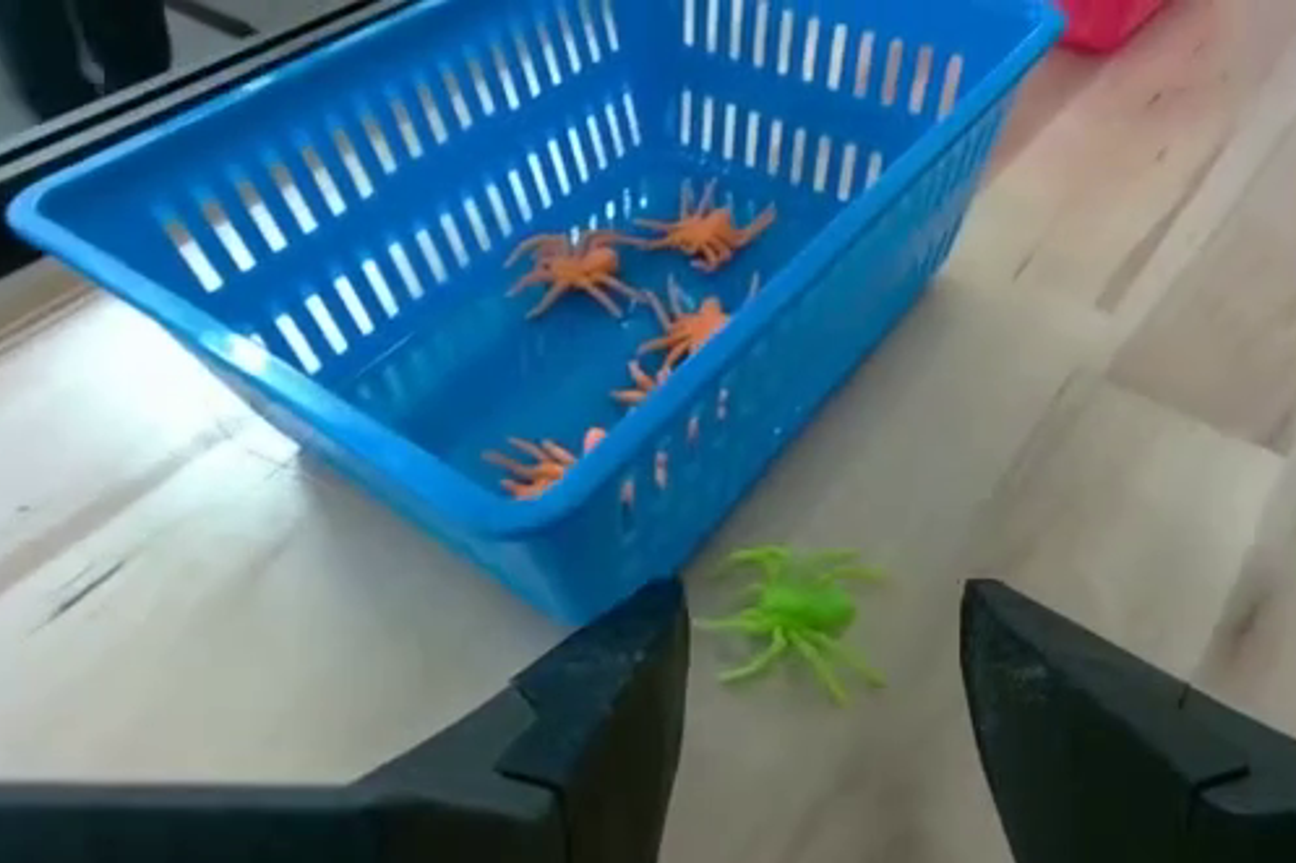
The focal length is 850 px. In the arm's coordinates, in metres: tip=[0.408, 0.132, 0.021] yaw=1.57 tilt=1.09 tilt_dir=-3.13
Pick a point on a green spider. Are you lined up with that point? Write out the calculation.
Green spider: pixel (794, 619)
Where the gripper would land if it went straight down: (825, 729)
Gap right in the picture ≈ -0.005 m
Gap up in the picture ≈ 0.018 m
Picture right, in the arm's axes = (cos(yaw), sin(yaw)) = (cos(1.57), sin(1.57)) = (0.001, 1.000)
Picture up, in the arm's axes = (-sin(yaw), cos(yaw)) = (-1.000, 0.001)
Move = gap right × picture right + gap up × picture up = -0.005 × (0.001, 1.000) + 0.018 × (-1.000, 0.001) = (-0.018, -0.005) m
New position = tip + move = (0.408, 0.132) + (-0.018, -0.005) = (0.390, 0.127) m
Length of the move = √((-0.018)² + (-0.005)²) = 0.019 m
Lined up (within 0.02 m)? 0.019 < 0.02, so yes
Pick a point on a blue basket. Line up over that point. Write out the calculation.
Blue basket: pixel (778, 311)
Where the gripper would land if it went straight down: (825, 729)
Gap right in the picture ≈ -0.007 m
Gap up in the picture ≈ 0.030 m
Picture right, in the arm's axes = (cos(yaw), sin(yaw)) = (cos(1.57), sin(1.57)) = (0.001, 1.000)
Picture up, in the arm's axes = (-sin(yaw), cos(yaw)) = (-1.000, 0.001)
Move = gap right × picture right + gap up × picture up = -0.007 × (0.001, 1.000) + 0.030 × (-1.000, 0.001) = (-0.030, -0.007) m
New position = tip + move = (0.408, 0.132) + (-0.030, -0.007) = (0.378, 0.125) m
Length of the move = √((-0.030)² + (-0.007)²) = 0.031 m
Lined up before moving (within 0.02 m)? 0.031 ≥ 0.02, so no
